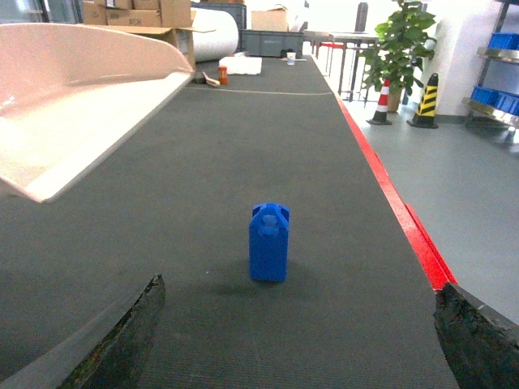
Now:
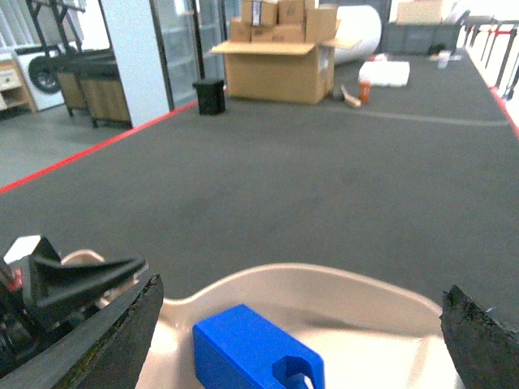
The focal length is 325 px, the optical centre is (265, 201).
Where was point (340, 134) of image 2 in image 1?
[200, 103]
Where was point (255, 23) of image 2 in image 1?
[110, 5]
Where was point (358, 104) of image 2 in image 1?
[218, 83]
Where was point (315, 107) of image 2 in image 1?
hidden
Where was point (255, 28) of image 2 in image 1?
[110, 10]
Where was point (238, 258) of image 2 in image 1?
[100, 177]
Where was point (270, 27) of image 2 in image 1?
[126, 10]
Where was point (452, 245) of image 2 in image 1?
[284, 155]
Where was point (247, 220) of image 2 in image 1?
[110, 156]
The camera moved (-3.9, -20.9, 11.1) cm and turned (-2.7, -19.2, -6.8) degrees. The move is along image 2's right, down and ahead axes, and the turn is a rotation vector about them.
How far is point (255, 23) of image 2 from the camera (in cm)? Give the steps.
Match in image 1: (110, 5)
Lens distortion: small
Corrected for the turn = (110, 5) rotated by (2.7, 19.2, 6.8) degrees = (249, -9)
Shift in y = -9 - 23 = -32 px
Pixels from centre = -9 - 201 = -210 px
Depth = (focal length × move down - pixels from centre × move ahead) / shift = (325 × (-20.9) - (-210) × 11.1) / (-32) = (-6792.5 - (-2331)) / (-32) = -4461.5 / (-32) = 139.4 cm
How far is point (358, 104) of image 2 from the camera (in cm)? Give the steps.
Match in image 1: (218, 83)
Lens distortion: small
Corrected for the turn = (218, 83) rotated by (2.7, 19.2, 6.8) degrees = (344, 65)
Shift in y = 65 - 104 = -39 px
Pixels from centre = 65 - 201 = -136 px
Depth = (focal length × move down - pixels from centre × move ahead) / shift = (325 × (-20.9) - (-136) × 11.1) / (-39) = (-6792.5 - (-1509.6)) / (-39) = -5282.9 / (-39) = 135.5 cm
